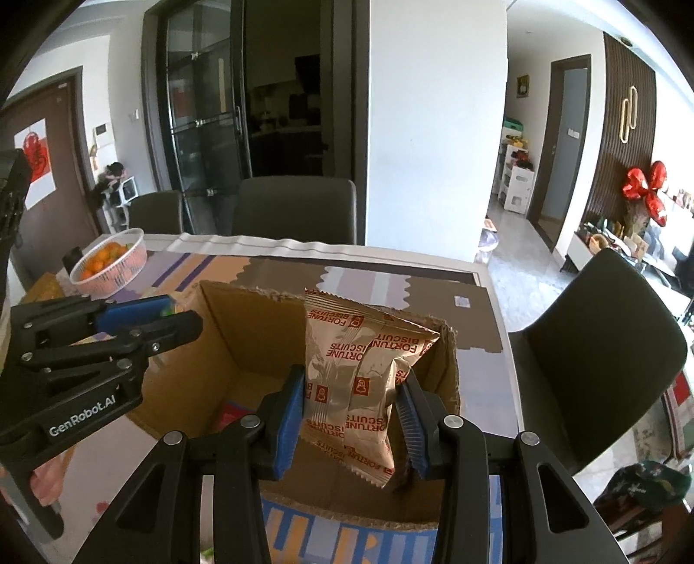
1. Which one is more in the foreground, the spot at pixel (363,409) or the spot at pixel (452,409)?
spot at pixel (363,409)
2. Am I right that the spot at pixel (341,344) is closer to the camera than the spot at pixel (164,105), or not?
Yep
3. So how far is the spot at pixel (363,409) from the spot at pixel (164,105), in centimeters? Leave out the unit.
214.0
4. Calculate the distance from the spot at pixel (256,306) to the spot at pixel (347,328). [centimeters] Leave out the unit.
14.7
5. Any idea how far the spot at pixel (416,199) is from the spot at pixel (341,344), in centimeters? Leave out the unit.
124.3
